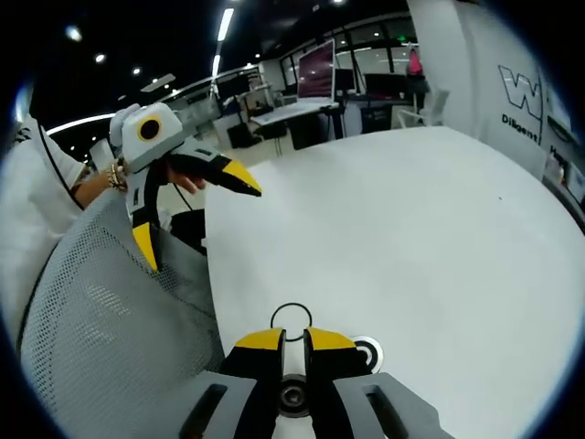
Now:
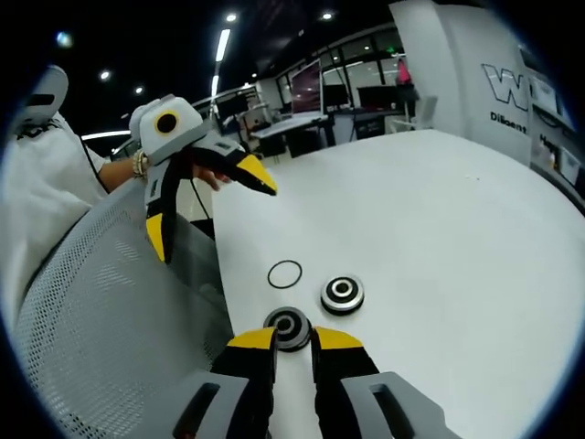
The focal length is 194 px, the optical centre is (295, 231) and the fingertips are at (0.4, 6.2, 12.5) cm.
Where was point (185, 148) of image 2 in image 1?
[165, 155]
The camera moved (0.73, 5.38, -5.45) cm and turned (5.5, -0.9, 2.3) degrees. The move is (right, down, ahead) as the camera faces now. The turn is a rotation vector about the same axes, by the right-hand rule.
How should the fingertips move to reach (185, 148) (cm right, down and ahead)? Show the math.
Same point in image 1: (165, 155)
Lens distortion: too large to triangulate
Estimated depth: about 19.1 cm
Right of the camera: about -13.3 cm
Down from the camera: about -10.0 cm
From the fingertips = (right, down, depth) - fingertips = (-13.3, -10.0, 19.1) - (0.4, 6.2, 12.5) = (-13.7, -16.2, 6.6) cm
Would closing now pinch that exact spot? no
